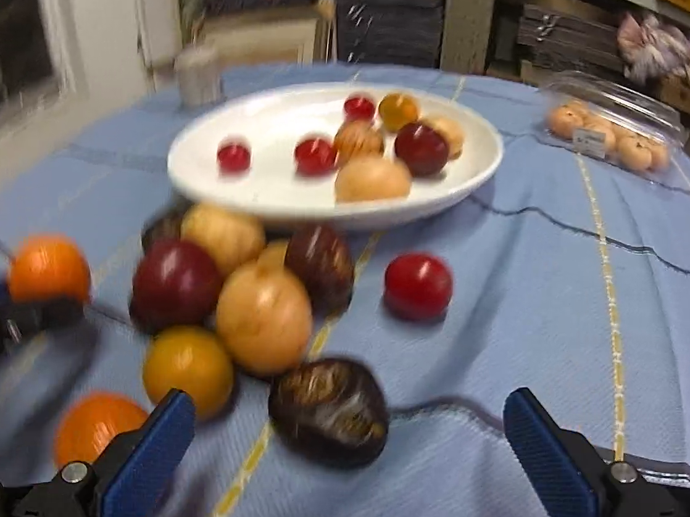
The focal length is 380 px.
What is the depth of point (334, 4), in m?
1.111
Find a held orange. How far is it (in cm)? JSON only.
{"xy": [48, 266], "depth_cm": 13.6}
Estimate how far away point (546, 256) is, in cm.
21.2
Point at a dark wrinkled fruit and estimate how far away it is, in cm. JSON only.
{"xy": [329, 411], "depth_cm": 12.8}
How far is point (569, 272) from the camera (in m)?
0.203
